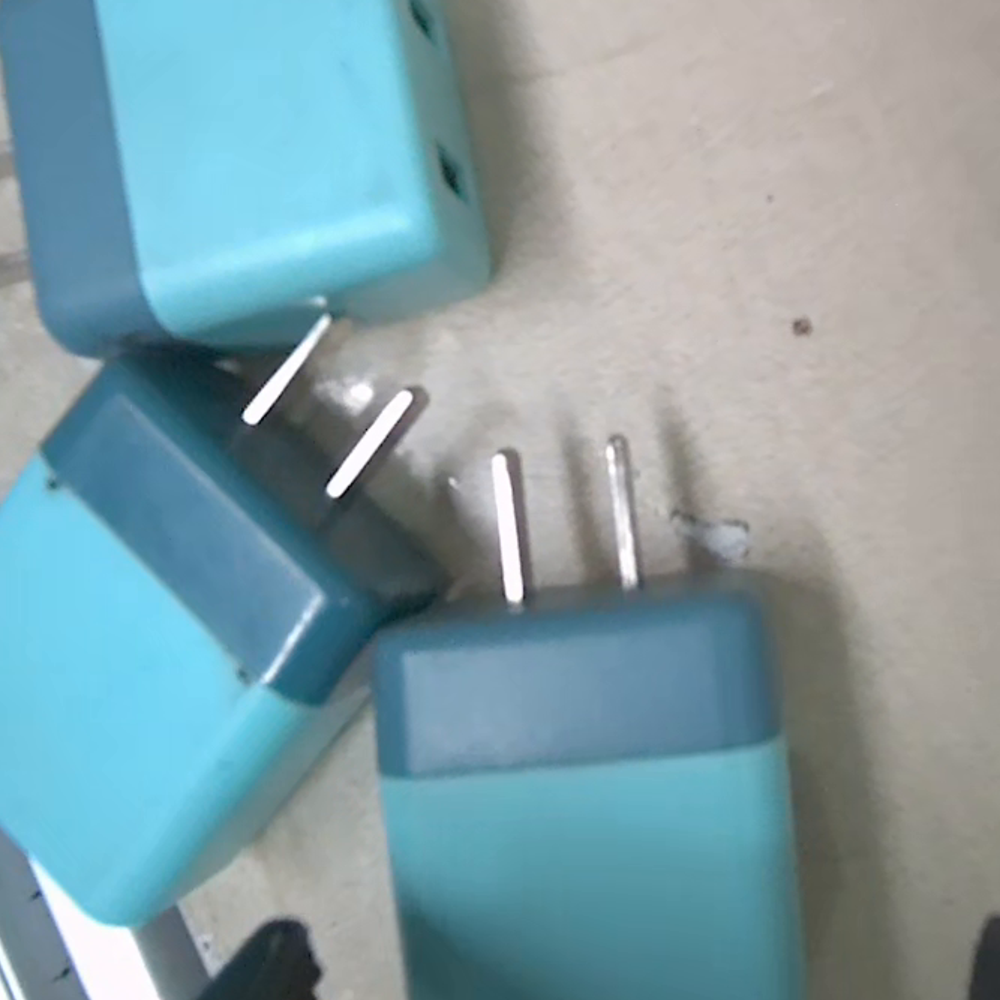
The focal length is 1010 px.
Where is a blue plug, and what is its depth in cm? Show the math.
Position in the image: (580, 750)
Edges: (383, 798), (786, 761)
Size in the image = sqrt((786 - 383)**2 + (798 - 761)**2) = 405 px
Real size ~ 4.0 cm
Distance from the camera = focal length * real size / size in the image = 1010 * 4.0 / 405 = 10.0 cm
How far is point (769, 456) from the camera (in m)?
0.124
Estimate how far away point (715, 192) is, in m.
0.127
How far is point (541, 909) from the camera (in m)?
0.098
